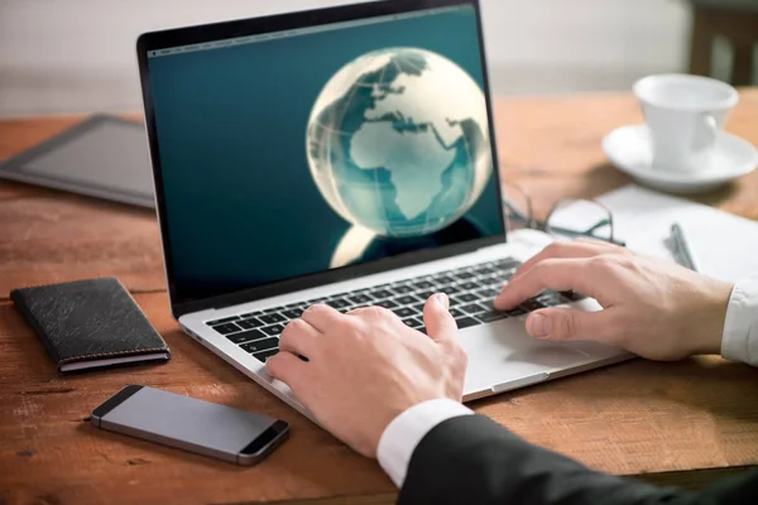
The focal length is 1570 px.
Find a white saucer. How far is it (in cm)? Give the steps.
Location: (673, 182)
Edges: (605, 154), (754, 168)
Size in the image = √((754 - 605)² + (168 - 154)²) = 150 px
Actual size ≈ 12.8 cm
Distance = focal length · actual size / size in the image = 1570 · 12.8 / 150 = 134.0 cm
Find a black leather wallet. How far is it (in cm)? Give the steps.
Location: (90, 323)
Edges: (10, 297), (169, 351)
Size in the image = √((169 - 10)² + (351 - 297)²) = 168 px
Actual size ≈ 11.3 cm
Distance = focal length · actual size / size in the image = 1570 · 11.3 / 168 = 105.6 cm
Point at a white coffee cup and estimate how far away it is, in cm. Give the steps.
Location: (684, 118)
Edges: (682, 171), (685, 75)
Size in the image = √((685 - 682)² + (171 - 75)²) = 96 px
Actual size ≈ 8.1 cm
Distance = focal length · actual size / size in the image = 1570 · 8.1 / 96 = 132.5 cm
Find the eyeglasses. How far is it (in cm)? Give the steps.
Location: (560, 216)
Edges: (503, 205), (624, 244)
Size in the image = √((624 - 503)² + (244 - 205)²) = 127 px
Actual size ≈ 10.2 cm
Distance = focal length · actual size / size in the image = 1570 · 10.2 / 127 = 126.1 cm
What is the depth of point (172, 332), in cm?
108.2
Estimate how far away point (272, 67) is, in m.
1.117
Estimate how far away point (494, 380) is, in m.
1.010
